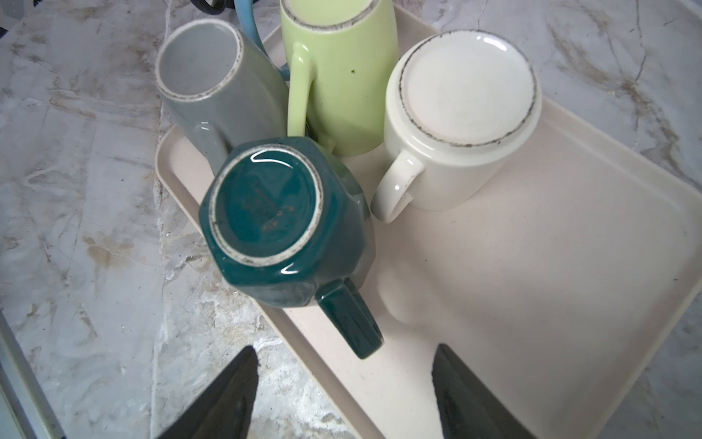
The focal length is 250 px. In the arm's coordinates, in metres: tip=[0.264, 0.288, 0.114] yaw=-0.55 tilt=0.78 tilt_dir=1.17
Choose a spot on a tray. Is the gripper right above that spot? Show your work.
Tray: pixel (552, 276)
Going straight down, the gripper lands at: (356, 344)
Error right in the picture ≈ 0.135 m
Error up in the picture ≈ 0.037 m
Picture right, in the arm's axes = (cos(yaw), sin(yaw)) = (cos(-0.55), sin(-0.55)) = (0.853, -0.523)
Picture up, in the arm's axes = (-sin(yaw), cos(yaw)) = (0.523, 0.853)
Move = error right × picture right + error up × picture up = 0.135 × (0.853, -0.523) + 0.037 × (0.523, 0.853) = (0.135, -0.039) m
Target = tip + move = (0.264, 0.288) + (0.135, -0.039) = (0.399, 0.249) m
Distance to move = √(0.135² + (-0.039)²) = 0.141 m
Lined up (within 0.02 m)? 0.141 ≥ 0.02, so no
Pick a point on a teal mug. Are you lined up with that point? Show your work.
Teal mug: pixel (286, 223)
Going straight down, the gripper lands at: (356, 344)
Error right in the picture ≈ -0.021 m
Error up in the picture ≈ 0.046 m
Picture right, in the arm's axes = (cos(yaw), sin(yaw)) = (cos(-0.55), sin(-0.55)) = (0.853, -0.523)
Picture up, in the arm's axes = (-sin(yaw), cos(yaw)) = (0.523, 0.853)
Move = error right × picture right + error up × picture up = -0.021 × (0.853, -0.523) + 0.046 × (0.523, 0.853) = (0.006, 0.050) m
Target = tip + move = (0.264, 0.288) + (0.006, 0.050) = (0.270, 0.338) m
Distance to move = √(0.006² + 0.050²) = 0.050 m
Lined up (within 0.02 m)? 0.050 ≥ 0.02, so no
